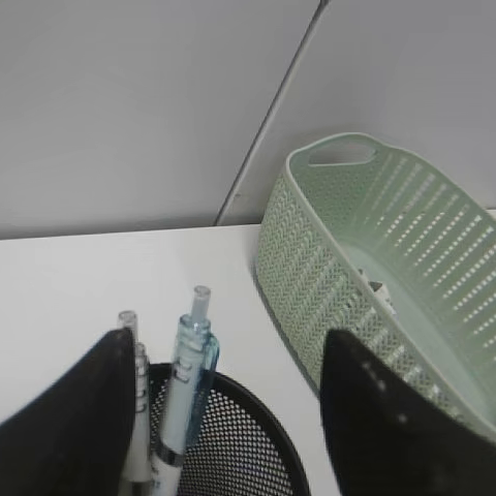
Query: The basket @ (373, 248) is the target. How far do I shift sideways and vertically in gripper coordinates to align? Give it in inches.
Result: The alignment correction needed for the basket @ (373, 248) in gripper coordinates is 4.9in to the right and 3.6in down.
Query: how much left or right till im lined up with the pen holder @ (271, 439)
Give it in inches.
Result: Maybe 0.6in to the right.
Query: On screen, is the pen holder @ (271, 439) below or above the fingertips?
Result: In the picture, the pen holder @ (271, 439) is below the fingertips.
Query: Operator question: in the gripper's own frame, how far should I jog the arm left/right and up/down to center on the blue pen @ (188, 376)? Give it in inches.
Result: Move the gripper 0.4in to the left and 1.0in down.
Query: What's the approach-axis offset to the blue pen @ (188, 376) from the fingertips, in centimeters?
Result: About 2.7cm.
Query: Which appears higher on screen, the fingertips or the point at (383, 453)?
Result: The fingertips are higher in the image.
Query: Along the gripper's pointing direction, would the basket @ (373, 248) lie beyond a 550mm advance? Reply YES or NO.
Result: NO
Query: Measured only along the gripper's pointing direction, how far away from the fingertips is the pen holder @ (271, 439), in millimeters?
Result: 38mm more.
